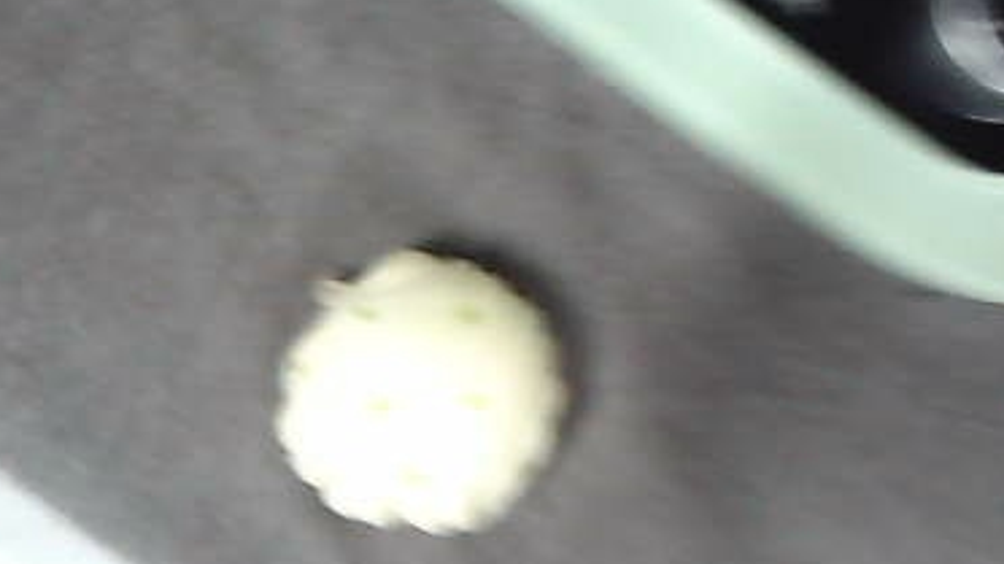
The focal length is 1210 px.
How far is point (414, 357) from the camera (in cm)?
23.3
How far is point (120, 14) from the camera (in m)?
0.26
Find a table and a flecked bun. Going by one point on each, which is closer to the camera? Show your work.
Table: at (17, 117), depth ≈ 26.2 cm
Flecked bun: at (419, 389), depth ≈ 23.2 cm
Comparison: 23.2 < 26.2
Answer: flecked bun
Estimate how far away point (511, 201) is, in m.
0.26
